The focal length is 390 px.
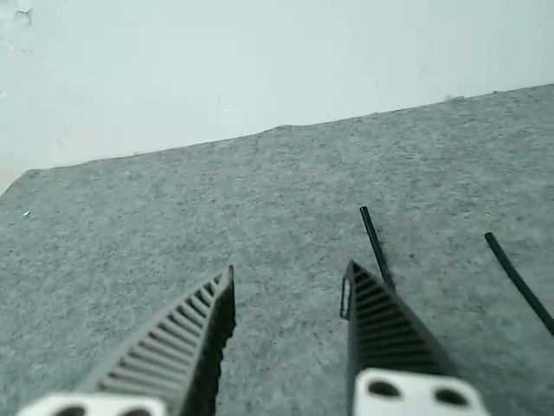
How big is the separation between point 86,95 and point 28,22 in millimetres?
92

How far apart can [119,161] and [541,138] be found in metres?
0.452

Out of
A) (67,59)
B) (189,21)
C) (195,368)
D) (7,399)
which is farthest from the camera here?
(67,59)

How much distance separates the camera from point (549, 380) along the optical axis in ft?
0.612

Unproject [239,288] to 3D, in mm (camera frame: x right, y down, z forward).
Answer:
(-26, 57, 278)

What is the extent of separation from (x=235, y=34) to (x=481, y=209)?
290 millimetres

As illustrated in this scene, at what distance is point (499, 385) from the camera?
19.1cm

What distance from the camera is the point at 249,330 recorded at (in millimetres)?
248

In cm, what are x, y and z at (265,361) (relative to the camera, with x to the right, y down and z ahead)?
(-0.6, 9.0, 22.9)

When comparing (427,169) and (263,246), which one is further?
(427,169)

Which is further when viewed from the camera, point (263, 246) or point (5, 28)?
point (5, 28)

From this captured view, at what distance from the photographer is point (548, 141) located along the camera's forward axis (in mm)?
330

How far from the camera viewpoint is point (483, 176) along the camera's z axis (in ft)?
1.032

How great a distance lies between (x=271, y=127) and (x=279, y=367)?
30.2 cm

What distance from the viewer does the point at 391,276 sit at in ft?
0.845

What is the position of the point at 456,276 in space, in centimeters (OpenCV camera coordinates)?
(11.4, 4.2, 24.6)

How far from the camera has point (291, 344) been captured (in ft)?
0.768

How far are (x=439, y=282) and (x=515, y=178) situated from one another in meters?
0.124

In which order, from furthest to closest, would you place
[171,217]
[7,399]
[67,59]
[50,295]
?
[67,59] → [171,217] → [50,295] → [7,399]

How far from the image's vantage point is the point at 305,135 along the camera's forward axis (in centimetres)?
43.3

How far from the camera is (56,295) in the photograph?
0.321 meters
